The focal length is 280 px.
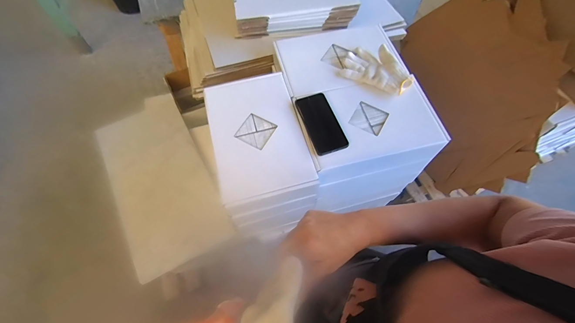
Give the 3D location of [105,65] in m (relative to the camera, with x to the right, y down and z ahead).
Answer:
(-1.222, -0.641, 1.899)

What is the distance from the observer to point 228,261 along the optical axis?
3.869 feet

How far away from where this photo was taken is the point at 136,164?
3.313 feet

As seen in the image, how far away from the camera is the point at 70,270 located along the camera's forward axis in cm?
136.7

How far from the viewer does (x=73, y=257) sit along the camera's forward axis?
1.382m

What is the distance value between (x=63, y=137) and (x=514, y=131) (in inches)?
89.21

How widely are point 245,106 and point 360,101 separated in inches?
11.87

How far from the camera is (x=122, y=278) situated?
1.370 m

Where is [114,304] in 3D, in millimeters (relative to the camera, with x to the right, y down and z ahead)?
(-814, 671, 1332)

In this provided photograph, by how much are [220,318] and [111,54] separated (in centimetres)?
200.0

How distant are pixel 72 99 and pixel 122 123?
105.4 cm

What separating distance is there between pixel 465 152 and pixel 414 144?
740mm

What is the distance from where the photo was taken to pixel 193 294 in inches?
48.58

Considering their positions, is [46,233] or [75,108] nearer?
[46,233]

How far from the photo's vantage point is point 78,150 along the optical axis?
1.580m

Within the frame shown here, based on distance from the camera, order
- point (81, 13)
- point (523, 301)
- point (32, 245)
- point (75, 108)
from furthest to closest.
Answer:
1. point (81, 13)
2. point (75, 108)
3. point (32, 245)
4. point (523, 301)

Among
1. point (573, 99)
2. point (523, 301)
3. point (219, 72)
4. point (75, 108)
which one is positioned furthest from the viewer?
point (75, 108)

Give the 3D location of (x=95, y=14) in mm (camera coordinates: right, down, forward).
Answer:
(-1439, -1100, 2119)

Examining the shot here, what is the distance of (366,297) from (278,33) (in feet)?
2.651

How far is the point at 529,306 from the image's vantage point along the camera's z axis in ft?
0.695

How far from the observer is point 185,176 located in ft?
3.291

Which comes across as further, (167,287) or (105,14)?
(105,14)
